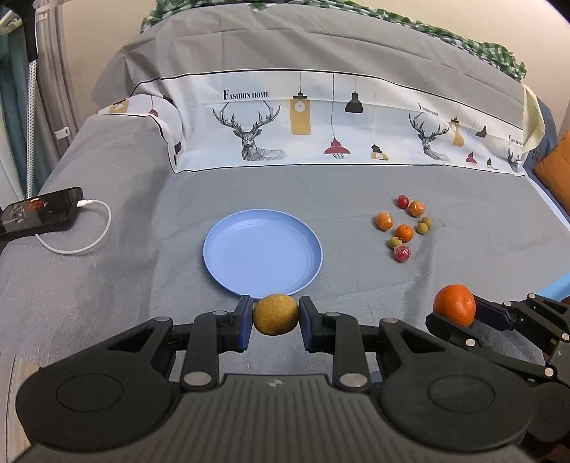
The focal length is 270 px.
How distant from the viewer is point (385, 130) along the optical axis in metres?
0.765

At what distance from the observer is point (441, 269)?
1.486 ft

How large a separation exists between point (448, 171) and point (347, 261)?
0.593 metres

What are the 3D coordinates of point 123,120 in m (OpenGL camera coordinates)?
(-0.332, 0.252, -0.460)

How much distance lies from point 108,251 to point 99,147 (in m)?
0.232

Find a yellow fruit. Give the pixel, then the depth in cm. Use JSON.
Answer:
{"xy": [275, 315], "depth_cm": 12.5}

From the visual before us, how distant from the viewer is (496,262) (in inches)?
18.53

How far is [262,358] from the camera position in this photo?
0.336 meters

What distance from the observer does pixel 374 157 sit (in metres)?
0.743

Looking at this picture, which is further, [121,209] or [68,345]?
[121,209]

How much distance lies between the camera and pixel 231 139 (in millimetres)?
709

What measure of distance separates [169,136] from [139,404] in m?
0.627

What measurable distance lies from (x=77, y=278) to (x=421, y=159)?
945mm

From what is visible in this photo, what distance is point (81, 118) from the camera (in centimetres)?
76.6

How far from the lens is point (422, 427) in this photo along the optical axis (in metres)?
0.039

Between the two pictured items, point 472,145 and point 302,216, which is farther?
point 472,145

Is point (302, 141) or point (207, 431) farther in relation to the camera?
point (302, 141)

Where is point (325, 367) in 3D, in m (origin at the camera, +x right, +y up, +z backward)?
(0.065, -0.177, -0.330)
